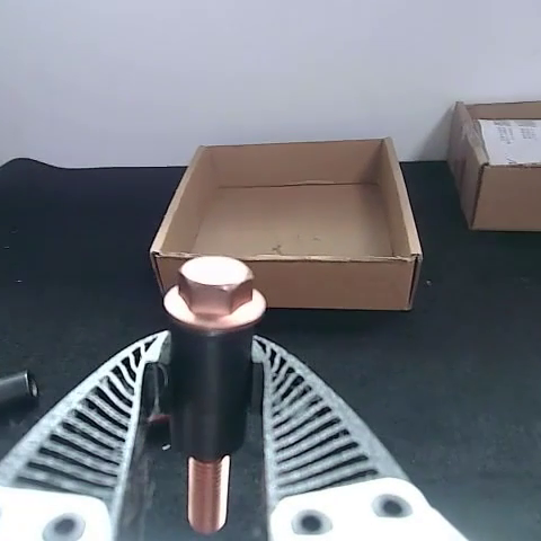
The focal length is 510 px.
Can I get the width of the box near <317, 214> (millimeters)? 149 millimeters or so.
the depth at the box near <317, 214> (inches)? It's roughly 14.8 inches from the lens.
